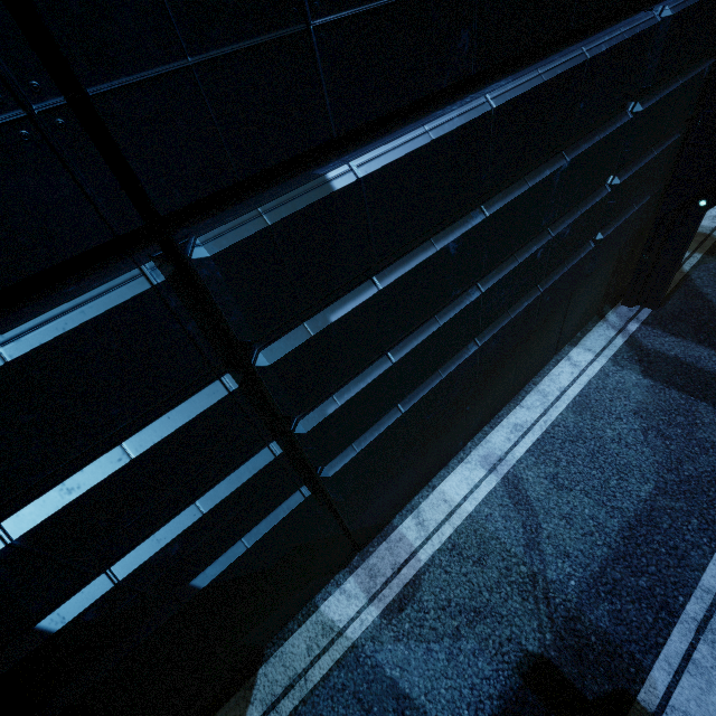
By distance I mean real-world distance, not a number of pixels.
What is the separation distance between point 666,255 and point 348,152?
8699mm

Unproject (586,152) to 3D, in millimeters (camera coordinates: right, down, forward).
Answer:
(2791, -2504, 4367)

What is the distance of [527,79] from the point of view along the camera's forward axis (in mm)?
3188

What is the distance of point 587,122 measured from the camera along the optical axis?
4.06m

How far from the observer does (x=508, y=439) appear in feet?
23.5

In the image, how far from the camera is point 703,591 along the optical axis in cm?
504

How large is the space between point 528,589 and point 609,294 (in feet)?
23.2

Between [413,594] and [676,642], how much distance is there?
346 centimetres

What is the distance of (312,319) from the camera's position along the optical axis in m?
2.91

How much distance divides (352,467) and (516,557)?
3.55m

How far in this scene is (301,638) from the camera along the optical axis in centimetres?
557

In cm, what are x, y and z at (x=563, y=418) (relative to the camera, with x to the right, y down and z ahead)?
(415, 123, 724)

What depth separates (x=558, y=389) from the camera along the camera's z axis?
7.73 meters

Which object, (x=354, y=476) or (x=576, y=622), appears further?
(x=576, y=622)

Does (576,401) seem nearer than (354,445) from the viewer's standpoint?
No

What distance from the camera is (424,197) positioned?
2971 mm

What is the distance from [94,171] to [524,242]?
429 centimetres

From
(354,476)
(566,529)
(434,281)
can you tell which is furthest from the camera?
(566,529)

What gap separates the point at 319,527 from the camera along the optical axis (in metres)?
4.89

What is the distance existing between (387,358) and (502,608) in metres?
4.44

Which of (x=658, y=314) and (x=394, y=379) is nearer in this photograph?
(x=394, y=379)

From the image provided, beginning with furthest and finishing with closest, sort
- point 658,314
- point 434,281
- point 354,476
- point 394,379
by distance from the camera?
point 658,314
point 354,476
point 394,379
point 434,281

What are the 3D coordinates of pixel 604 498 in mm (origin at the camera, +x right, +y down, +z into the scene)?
(4199, 2390, 6094)
